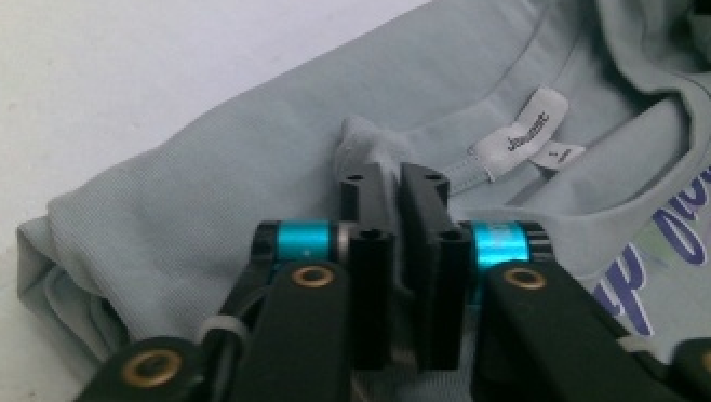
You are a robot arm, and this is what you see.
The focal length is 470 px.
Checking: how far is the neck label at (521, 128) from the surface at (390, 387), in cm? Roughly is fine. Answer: roughly 12 centimeters
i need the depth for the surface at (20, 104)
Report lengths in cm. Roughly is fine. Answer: roughly 15 centimeters
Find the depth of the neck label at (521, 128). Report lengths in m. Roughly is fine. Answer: roughly 0.17 meters
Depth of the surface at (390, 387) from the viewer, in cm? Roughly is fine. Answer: roughly 10 centimeters
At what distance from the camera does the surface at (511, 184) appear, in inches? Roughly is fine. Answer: roughly 6 inches
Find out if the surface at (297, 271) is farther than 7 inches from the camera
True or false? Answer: false
